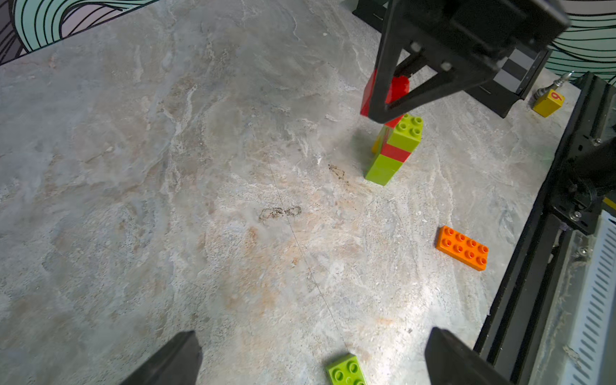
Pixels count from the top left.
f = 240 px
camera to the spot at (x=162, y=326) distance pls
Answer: Estimated at 24.6 cm.
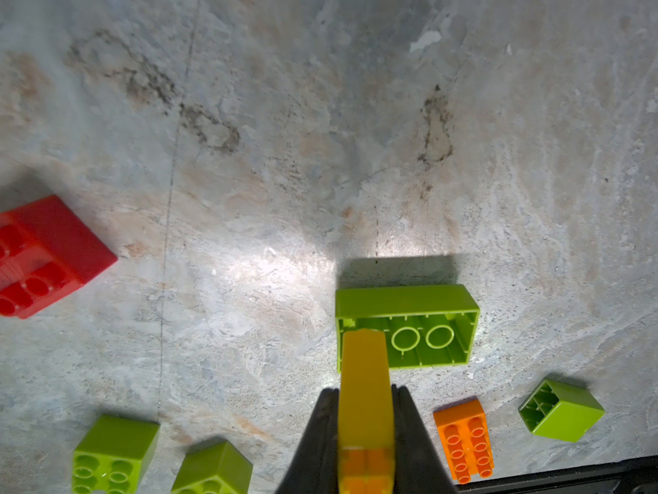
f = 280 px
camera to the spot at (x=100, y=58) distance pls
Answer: Estimated at 10.4 cm.
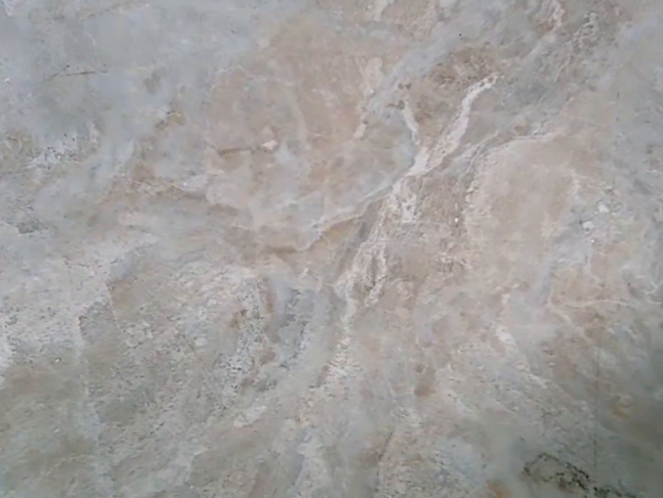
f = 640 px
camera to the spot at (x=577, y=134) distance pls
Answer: Estimated at 41.6 cm.
